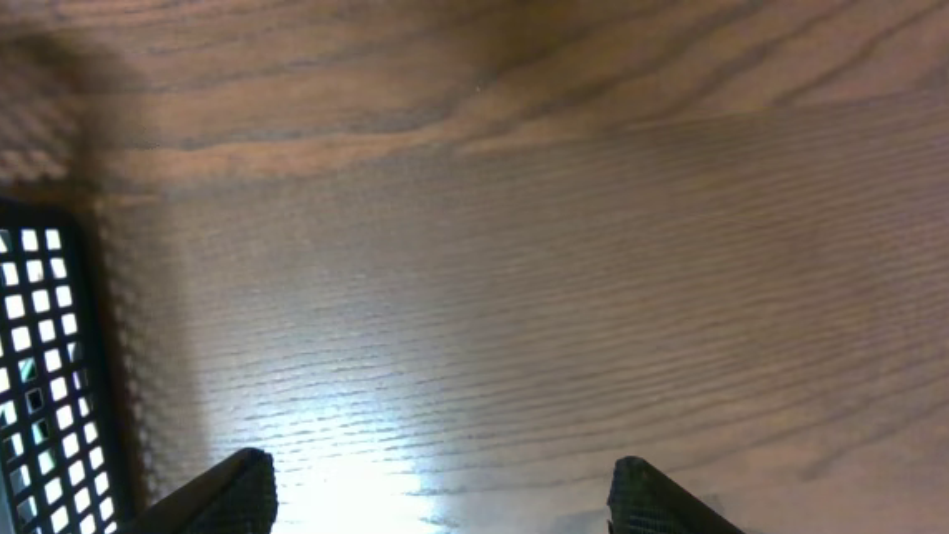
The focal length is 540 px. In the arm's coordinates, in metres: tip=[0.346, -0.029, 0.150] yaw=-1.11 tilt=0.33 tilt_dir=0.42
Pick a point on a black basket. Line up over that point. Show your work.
Black basket: at (2, 296)
Going straight down, the gripper lands at: (435, 338)
Gap right in the image ≈ -0.157 m
Gap up in the image ≈ 0.024 m
Image right, in the arm's axes = (cos(yaw), sin(yaw)) = (cos(-1.11), sin(-1.11)) = (0.445, -0.896)
Image up, in the arm's axes = (-sin(yaw), cos(yaw)) = (0.896, 0.445)
Move = gap right × image right + gap up × image up = -0.157 × (0.445, -0.896) + 0.024 × (0.896, 0.445) = (-0.048, 0.151) m
New position = tip + move = (0.346, -0.029) + (-0.048, 0.151) = (0.298, 0.122) m
Length of the move = √((-0.048)² + 0.151²) = 0.158 m
Already lined up (within 0.02 m)? 0.158 ≥ 0.02, so no
